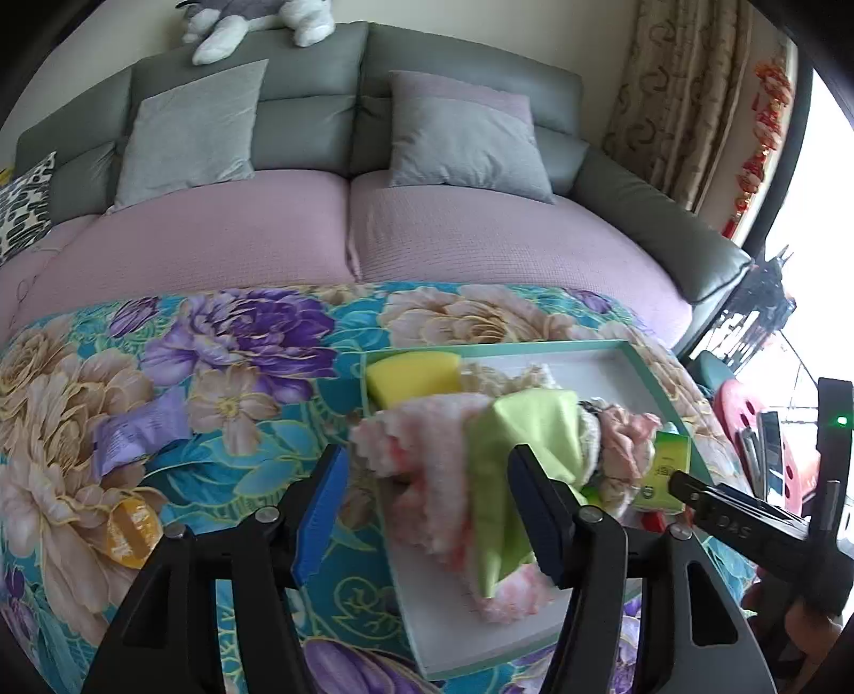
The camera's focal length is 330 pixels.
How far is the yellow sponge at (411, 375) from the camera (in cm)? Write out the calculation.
Physical size ≈ 7.3 cm
Edge pixels: (367, 386), (460, 365)
Size in pixels = sqrt((460 - 367)^2 + (386 - 365)^2) = 95 px
Distance = focal length * physical size / size in pixels = 330 * 7.3 / 95 = 25.4 cm
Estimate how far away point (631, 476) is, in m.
0.18
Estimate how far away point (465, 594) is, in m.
0.17
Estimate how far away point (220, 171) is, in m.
0.52
